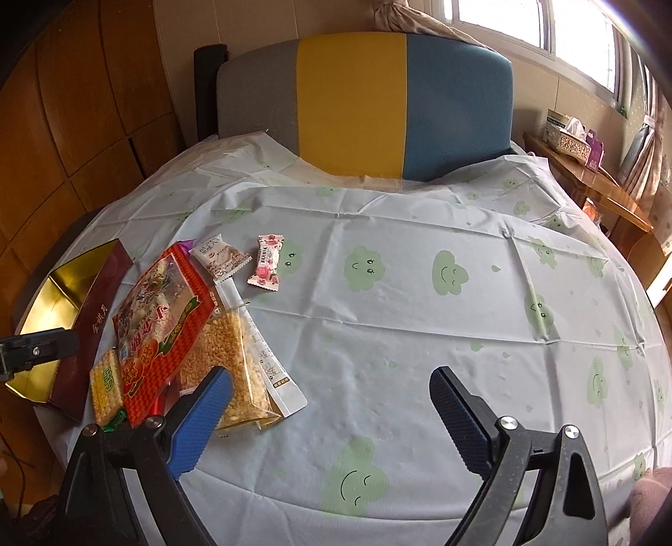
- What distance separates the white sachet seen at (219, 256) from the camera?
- 11.3 inches
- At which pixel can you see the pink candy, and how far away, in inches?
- (267, 261), 11.1 inches
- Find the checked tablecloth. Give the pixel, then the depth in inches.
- I don't see a checked tablecloth.
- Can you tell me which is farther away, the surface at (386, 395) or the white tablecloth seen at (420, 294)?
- the white tablecloth seen at (420, 294)
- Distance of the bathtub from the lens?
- I don't see any bathtub in this image.
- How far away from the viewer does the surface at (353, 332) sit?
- 9.3 inches
